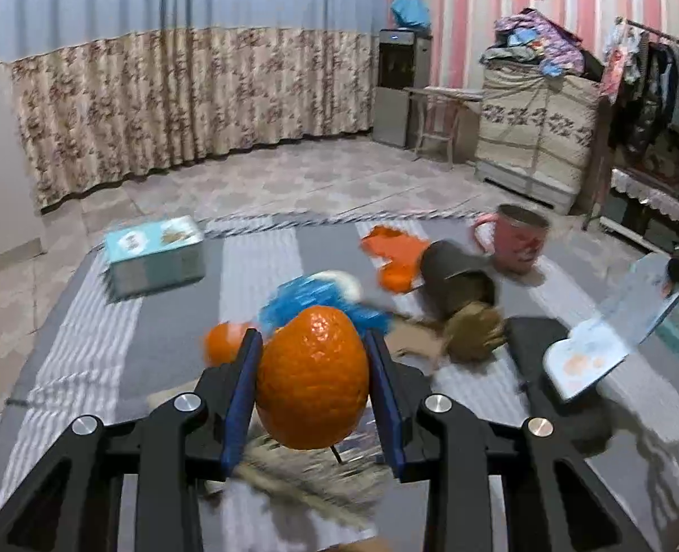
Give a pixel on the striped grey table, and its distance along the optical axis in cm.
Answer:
(86, 356), 24.1 cm

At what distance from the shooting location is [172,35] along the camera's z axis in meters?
1.552

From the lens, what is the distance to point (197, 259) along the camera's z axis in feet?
1.127

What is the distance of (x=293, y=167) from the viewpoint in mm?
2146

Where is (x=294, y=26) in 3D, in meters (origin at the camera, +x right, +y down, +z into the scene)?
(-0.295, -1.828, 2.080)

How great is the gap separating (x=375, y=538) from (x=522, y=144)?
2.243 m

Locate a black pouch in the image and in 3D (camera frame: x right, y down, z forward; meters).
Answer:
(534,347), at (0.180, 0.068, 0.281)

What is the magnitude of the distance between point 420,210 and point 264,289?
1.493 metres

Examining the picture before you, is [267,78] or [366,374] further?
[267,78]

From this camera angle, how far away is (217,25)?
1.730 metres

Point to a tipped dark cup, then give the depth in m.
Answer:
(456, 275), 0.291 m

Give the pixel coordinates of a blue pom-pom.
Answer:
[306,300]

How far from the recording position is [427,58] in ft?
7.908

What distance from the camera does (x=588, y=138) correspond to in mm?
1544

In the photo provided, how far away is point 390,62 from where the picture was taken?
2482mm

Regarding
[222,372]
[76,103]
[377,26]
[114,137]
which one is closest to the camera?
[222,372]

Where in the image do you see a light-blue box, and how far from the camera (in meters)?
(154,255), 0.313 meters

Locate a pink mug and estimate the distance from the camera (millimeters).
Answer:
(515, 238), 374 millimeters

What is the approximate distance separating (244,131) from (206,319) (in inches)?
92.38

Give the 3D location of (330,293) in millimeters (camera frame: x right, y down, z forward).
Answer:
(-6, 13, 252)

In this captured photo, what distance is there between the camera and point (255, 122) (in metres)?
2.336

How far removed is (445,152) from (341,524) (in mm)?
2748

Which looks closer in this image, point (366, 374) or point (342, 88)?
point (366, 374)
